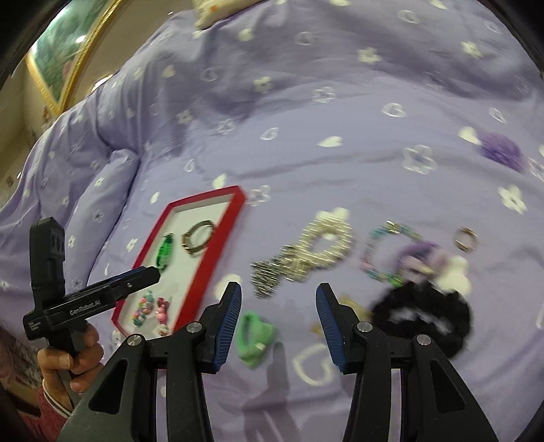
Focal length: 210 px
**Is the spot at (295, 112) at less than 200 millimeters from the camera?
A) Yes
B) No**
B) No

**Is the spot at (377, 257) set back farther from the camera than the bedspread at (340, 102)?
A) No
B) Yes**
A) No

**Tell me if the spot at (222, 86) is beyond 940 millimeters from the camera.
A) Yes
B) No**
B) No

